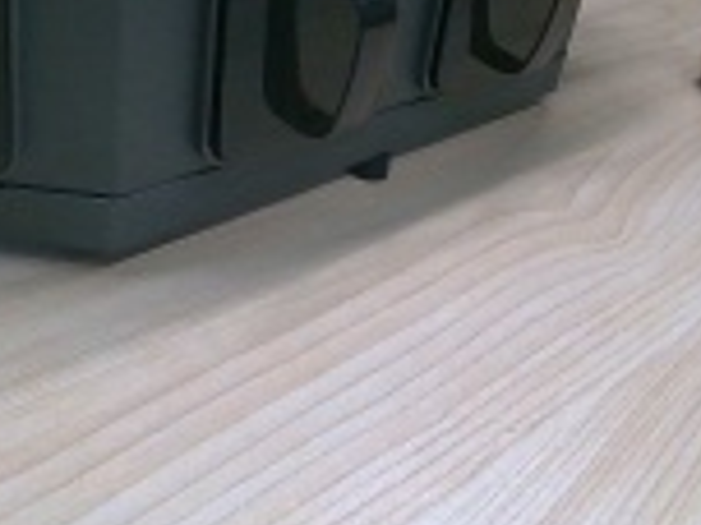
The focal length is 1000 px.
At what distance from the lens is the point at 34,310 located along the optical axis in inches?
13.37

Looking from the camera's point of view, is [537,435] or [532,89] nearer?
[537,435]

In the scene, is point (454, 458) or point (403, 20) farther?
point (403, 20)

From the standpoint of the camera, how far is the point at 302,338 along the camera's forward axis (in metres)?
0.347

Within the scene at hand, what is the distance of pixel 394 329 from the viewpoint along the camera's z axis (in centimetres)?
35.8

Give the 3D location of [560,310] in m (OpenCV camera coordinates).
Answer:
(0.079, 0.018, 0.384)

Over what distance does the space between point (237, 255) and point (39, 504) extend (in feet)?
0.465

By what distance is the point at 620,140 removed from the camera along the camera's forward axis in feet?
1.731

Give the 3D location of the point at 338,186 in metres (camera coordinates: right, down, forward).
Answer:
(-0.006, -0.034, 0.444)

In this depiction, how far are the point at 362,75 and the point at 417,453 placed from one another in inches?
5.32

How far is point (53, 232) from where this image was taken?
14.04 inches

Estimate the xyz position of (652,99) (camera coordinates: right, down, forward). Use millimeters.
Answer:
(174, -95, 586)

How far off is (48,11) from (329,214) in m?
0.151

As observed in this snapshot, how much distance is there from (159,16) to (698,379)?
0.224m

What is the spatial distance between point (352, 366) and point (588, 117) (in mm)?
273

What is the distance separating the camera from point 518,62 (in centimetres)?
47.2

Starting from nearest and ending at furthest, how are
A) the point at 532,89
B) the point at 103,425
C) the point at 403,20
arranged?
the point at 103,425 < the point at 403,20 < the point at 532,89

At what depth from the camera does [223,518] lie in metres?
0.273

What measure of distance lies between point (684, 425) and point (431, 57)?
194 millimetres

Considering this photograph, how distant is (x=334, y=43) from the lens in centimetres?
35.4

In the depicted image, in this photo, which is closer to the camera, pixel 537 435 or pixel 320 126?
pixel 537 435

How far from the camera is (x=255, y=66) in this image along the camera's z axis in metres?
0.365

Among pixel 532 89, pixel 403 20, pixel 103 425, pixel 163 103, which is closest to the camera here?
pixel 103 425
